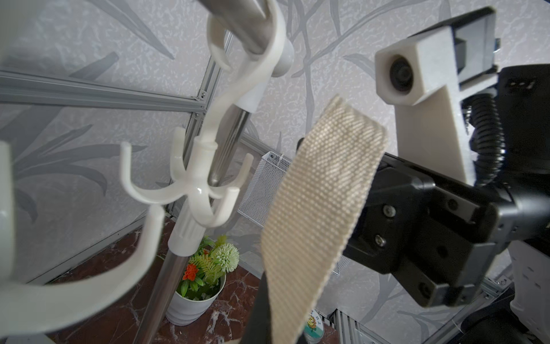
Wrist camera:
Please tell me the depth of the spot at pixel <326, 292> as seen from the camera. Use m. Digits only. 0.077
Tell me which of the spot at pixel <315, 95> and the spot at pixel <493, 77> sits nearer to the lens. spot at pixel <493, 77>
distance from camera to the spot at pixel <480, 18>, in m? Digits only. 0.092
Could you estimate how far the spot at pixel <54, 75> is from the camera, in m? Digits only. 0.274
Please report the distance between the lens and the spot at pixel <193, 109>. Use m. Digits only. 0.571
